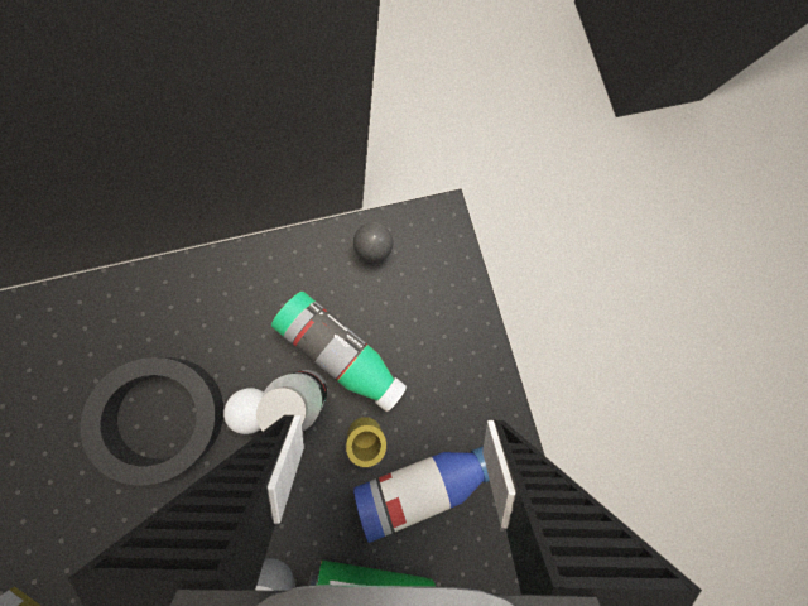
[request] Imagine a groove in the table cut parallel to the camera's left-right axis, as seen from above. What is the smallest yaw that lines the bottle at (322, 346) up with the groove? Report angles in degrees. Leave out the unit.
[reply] 39
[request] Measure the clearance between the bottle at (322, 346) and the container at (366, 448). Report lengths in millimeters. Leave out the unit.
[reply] 14
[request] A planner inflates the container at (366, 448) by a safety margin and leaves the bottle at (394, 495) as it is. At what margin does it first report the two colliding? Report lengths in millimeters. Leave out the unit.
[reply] 20
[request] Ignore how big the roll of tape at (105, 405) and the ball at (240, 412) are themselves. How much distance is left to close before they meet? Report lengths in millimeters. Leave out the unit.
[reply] 7
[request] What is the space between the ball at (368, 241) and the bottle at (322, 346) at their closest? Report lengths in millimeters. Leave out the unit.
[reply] 62
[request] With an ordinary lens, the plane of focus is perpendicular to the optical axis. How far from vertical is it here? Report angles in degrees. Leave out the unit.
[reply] 79
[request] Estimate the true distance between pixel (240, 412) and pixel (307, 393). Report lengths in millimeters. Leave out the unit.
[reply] 96
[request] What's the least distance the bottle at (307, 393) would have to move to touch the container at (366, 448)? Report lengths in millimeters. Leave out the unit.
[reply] 33
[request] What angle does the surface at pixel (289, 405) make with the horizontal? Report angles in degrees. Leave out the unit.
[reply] 0
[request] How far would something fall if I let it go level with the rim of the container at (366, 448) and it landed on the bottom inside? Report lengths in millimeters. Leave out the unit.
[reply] 44
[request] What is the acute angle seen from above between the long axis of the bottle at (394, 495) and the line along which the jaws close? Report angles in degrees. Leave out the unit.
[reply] 20
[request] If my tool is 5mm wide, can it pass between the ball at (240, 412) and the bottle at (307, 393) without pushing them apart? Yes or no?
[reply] yes
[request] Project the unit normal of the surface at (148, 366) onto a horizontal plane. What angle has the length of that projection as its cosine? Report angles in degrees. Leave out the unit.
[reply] 90
